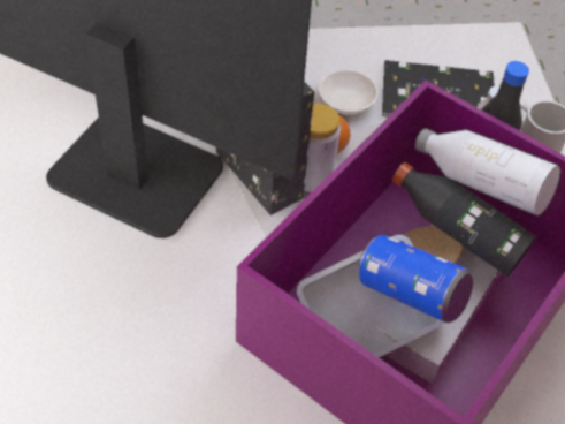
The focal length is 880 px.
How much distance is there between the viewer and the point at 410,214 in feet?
4.133

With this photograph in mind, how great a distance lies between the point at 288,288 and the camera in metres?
1.158

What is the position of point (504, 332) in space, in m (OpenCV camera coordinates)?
(0.289, 0.156, 1.149)

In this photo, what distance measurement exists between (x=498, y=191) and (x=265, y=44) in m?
0.351

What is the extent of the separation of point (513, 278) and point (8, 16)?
2.513 ft

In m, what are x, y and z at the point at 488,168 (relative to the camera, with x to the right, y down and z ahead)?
(0.255, -0.053, 1.082)

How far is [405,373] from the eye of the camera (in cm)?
110.6

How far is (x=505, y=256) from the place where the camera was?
1.088 metres

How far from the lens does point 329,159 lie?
1225mm

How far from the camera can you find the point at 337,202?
113.4 cm

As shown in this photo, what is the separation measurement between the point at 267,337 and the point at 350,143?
15.89 inches

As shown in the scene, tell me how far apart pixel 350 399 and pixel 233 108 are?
1.213ft

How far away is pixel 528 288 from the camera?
1.193 meters

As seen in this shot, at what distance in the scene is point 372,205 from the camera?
1.267m

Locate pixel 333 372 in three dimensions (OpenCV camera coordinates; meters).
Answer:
(0.057, 0.181, 1.000)

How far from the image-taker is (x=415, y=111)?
3.941 feet
